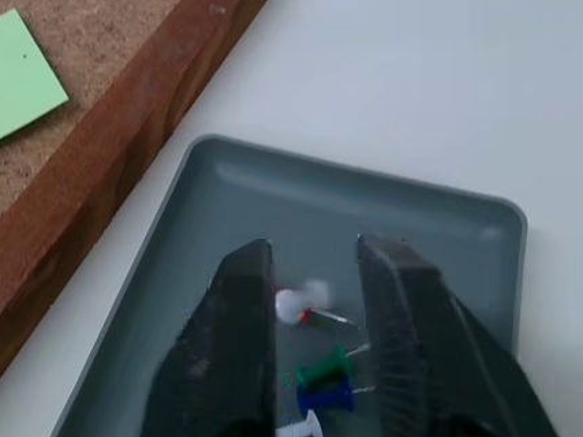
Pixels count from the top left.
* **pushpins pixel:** [322, 373]
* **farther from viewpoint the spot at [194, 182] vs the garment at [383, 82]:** no garment visible
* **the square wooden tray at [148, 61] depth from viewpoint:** not in frame
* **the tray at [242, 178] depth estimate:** 0.155 m
